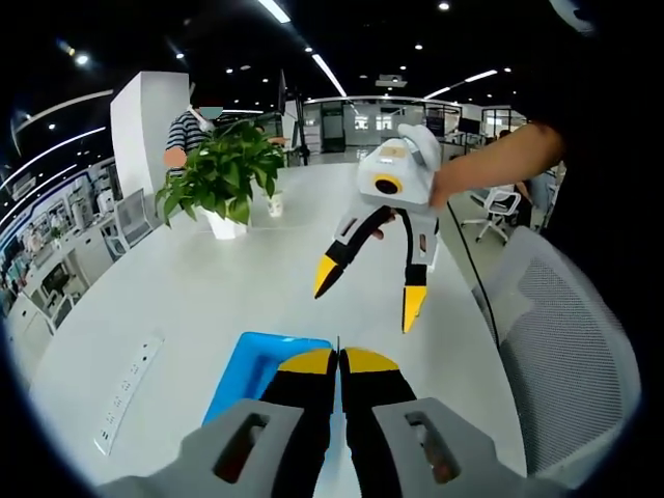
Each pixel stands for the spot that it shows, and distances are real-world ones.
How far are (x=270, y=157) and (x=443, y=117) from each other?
608.1 centimetres

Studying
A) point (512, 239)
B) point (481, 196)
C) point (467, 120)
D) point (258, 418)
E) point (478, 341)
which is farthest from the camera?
point (467, 120)

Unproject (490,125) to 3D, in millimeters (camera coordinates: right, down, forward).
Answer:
(4351, -3517, 4283)

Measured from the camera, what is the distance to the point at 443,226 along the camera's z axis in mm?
2248

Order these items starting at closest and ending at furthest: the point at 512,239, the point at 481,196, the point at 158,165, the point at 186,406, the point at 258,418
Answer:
the point at 258,418 < the point at 186,406 < the point at 512,239 < the point at 481,196 < the point at 158,165

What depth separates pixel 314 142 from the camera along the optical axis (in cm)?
569.7

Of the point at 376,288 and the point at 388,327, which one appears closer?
the point at 388,327

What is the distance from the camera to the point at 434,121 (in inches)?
186.50

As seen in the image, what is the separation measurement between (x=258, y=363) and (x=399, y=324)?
221 mm

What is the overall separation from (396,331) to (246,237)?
0.509 metres

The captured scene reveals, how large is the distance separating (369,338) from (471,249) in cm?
194.9

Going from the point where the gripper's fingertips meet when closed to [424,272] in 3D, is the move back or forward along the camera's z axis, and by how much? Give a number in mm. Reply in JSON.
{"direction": "forward", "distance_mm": 92}

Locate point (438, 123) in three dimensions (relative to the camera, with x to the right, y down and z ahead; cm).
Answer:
(274.9, -337.6, 472.1)

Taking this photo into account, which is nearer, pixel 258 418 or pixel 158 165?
pixel 258 418

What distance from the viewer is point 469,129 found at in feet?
12.299

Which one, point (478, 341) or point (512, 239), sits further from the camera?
point (512, 239)

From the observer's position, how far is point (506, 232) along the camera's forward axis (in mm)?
1887

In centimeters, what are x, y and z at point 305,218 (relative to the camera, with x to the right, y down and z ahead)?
(-10.0, -10.3, 71.2)

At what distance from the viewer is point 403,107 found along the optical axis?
482.5 cm

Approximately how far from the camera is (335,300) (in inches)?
14.98

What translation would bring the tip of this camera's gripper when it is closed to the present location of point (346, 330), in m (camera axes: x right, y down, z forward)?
(0.012, 0.066, 0.206)

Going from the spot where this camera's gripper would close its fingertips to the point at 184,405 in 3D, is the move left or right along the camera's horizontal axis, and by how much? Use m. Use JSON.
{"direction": "left", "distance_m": 0.218}

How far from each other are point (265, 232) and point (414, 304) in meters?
0.537

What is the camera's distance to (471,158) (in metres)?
0.237

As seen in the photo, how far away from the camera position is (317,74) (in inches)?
149.43

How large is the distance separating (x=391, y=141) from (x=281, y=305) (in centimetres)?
31.5

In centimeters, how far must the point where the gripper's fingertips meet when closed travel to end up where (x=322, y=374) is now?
3.7
